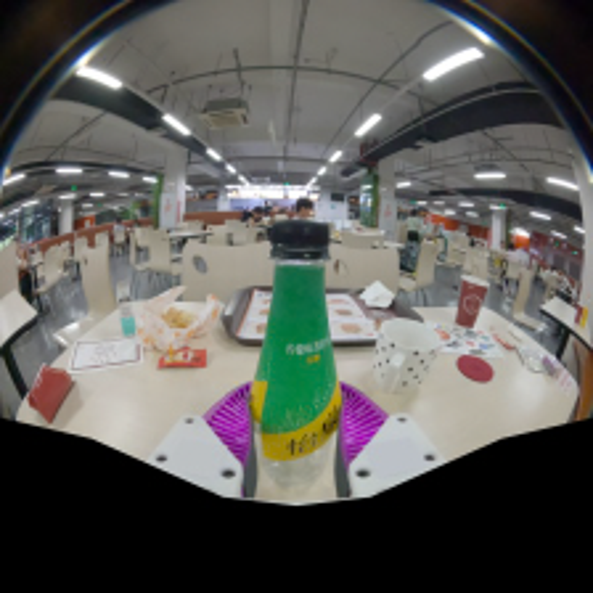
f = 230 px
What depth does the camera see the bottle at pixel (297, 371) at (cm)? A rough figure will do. around 10 centimeters
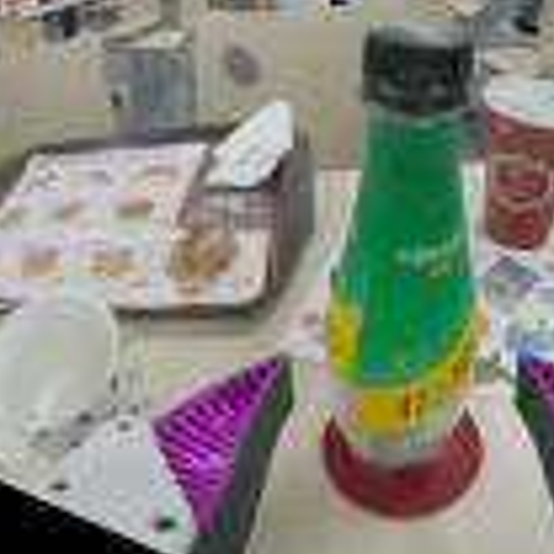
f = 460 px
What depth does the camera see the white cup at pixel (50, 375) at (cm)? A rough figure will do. around 26 centimeters
